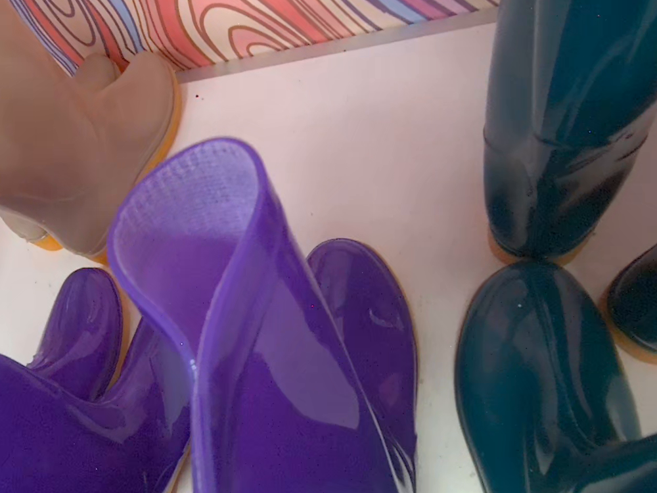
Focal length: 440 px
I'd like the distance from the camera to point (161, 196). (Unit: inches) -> around 4.9 inches
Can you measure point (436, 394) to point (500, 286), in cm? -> around 8.0 centimetres
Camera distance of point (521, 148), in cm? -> around 25.3 centimetres
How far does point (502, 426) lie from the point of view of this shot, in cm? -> around 27.7 centimetres
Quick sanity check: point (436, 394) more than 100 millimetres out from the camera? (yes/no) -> yes
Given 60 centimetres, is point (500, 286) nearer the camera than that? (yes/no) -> yes
